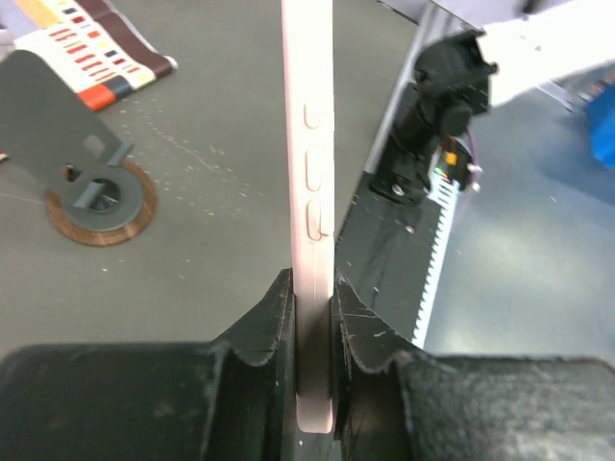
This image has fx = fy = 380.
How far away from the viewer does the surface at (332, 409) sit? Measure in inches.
4.9 in
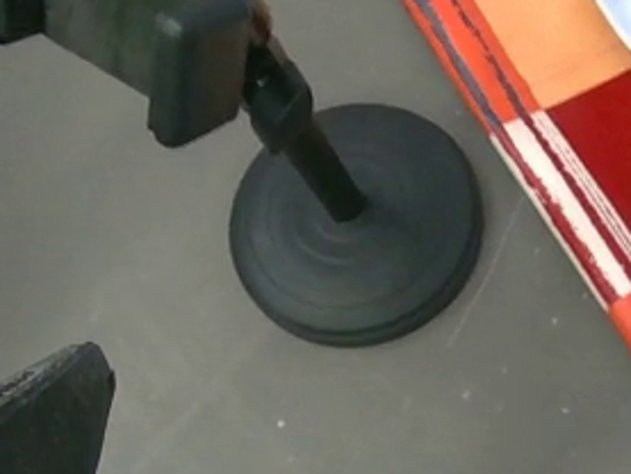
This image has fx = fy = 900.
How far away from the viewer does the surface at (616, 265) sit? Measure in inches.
13.9 in
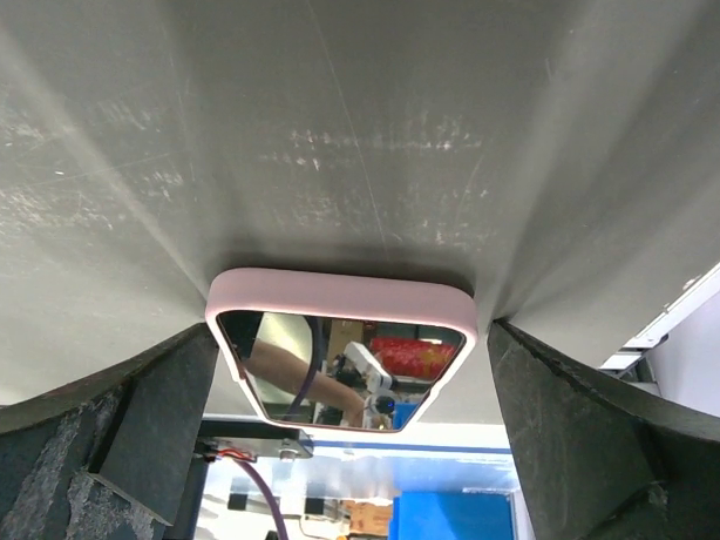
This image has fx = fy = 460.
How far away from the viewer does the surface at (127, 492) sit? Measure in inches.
3.6 in
